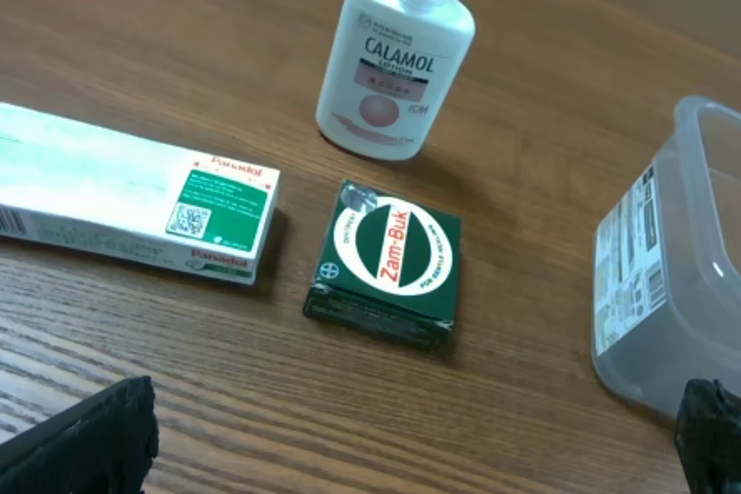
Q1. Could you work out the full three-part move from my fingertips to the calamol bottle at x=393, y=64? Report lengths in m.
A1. left 0.012 m, up 0.023 m and forward 0.193 m

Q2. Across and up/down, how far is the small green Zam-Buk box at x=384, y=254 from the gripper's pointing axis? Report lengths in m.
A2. left 0.015 m and down 0.048 m

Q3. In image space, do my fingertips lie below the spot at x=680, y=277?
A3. yes

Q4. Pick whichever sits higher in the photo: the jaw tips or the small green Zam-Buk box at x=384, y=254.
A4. the small green Zam-Buk box at x=384, y=254

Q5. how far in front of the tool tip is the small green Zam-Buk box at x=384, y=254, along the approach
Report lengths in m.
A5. 0.135 m

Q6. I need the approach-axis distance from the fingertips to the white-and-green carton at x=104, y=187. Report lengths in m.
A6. 0.124 m

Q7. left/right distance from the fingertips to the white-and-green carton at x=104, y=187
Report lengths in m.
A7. left 0.124 m

